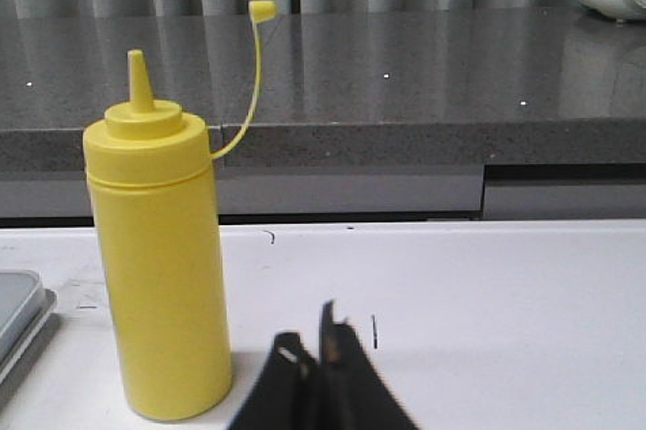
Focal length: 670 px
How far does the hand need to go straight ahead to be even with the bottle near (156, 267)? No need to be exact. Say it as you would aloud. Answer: two hundred one millimetres
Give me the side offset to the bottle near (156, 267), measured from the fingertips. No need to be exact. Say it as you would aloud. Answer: seventy-eight millimetres to the left
